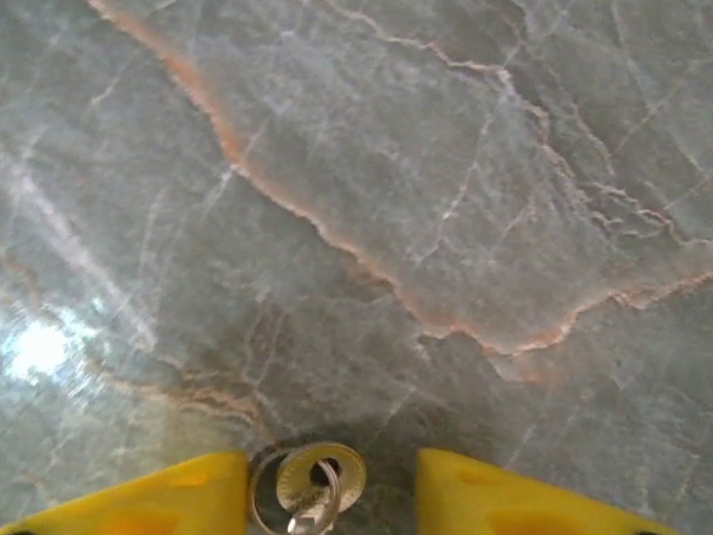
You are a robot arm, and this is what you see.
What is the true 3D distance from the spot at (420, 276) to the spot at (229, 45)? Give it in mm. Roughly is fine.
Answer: 47
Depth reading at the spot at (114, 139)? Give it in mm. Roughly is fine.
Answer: 83
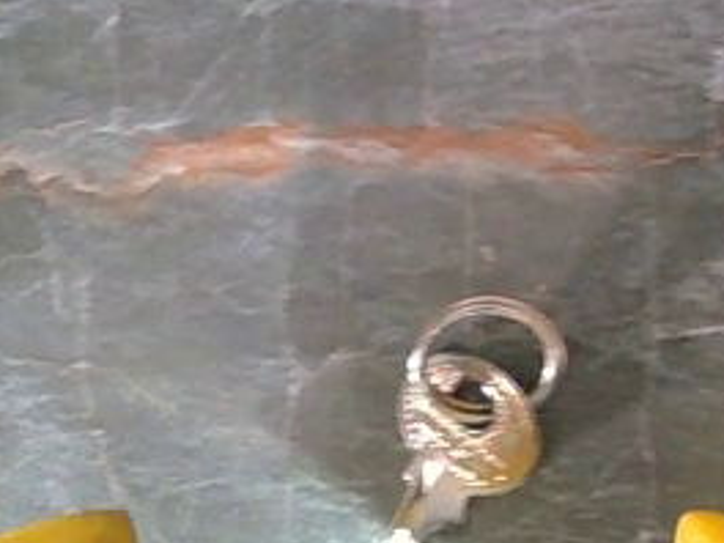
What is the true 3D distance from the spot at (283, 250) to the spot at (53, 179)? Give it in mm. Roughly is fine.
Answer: 31
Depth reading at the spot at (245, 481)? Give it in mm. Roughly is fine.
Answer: 126
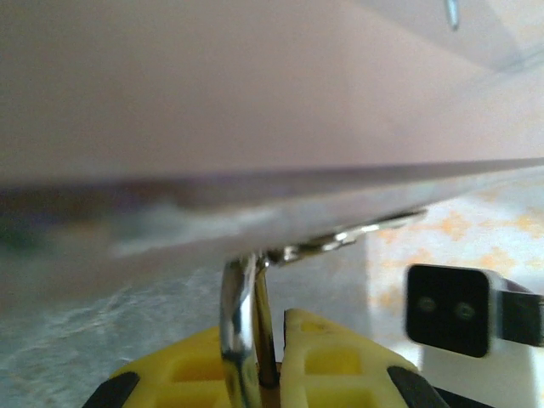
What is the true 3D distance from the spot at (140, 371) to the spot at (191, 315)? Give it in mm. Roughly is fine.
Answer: 127
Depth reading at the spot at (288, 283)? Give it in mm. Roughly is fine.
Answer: 303
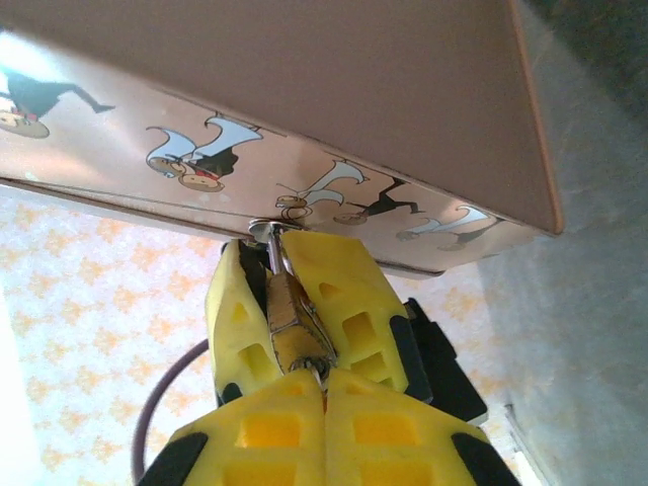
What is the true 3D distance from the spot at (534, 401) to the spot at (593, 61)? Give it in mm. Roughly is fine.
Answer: 396
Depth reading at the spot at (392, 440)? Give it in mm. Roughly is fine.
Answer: 74
